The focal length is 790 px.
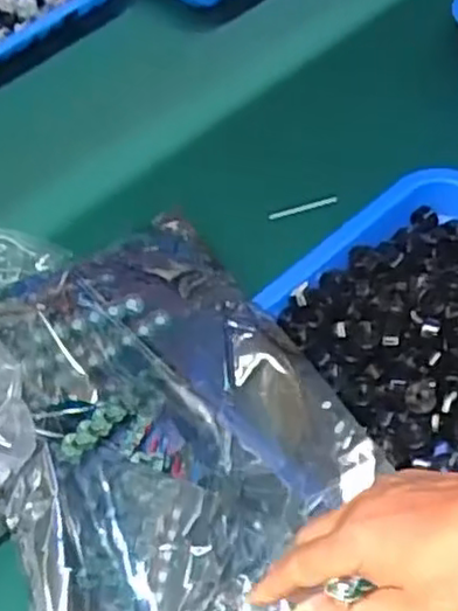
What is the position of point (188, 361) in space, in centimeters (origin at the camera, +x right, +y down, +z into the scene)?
(-2.9, 4.0, 56.2)

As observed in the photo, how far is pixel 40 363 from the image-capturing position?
21.57 inches

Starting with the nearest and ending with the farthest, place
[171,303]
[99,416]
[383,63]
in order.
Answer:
1. [99,416]
2. [171,303]
3. [383,63]

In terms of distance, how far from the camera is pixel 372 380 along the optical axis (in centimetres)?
55.2

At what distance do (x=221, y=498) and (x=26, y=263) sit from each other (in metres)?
0.259

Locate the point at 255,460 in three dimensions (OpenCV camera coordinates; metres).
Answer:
(0.017, 0.104, 0.522)

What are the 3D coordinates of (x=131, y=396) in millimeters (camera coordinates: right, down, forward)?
(-68, 64, 547)

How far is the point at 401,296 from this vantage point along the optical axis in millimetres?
568

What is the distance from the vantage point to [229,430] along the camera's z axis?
0.534m

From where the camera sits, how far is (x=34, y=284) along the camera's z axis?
0.580 metres

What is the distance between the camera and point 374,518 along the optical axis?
36.4cm

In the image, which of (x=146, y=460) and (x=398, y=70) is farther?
(x=398, y=70)

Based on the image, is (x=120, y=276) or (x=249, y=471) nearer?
(x=249, y=471)

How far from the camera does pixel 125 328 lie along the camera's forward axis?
21.74 inches

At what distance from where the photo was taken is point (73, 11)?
32.53 inches

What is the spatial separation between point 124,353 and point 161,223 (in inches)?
6.28

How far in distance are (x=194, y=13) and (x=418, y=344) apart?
47.9 centimetres

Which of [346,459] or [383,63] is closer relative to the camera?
[346,459]

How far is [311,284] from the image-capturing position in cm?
61.7

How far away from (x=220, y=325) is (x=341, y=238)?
0.439 feet

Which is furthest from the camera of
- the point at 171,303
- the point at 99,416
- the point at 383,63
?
the point at 383,63

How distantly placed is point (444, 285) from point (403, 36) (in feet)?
1.071

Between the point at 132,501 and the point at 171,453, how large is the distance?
42mm
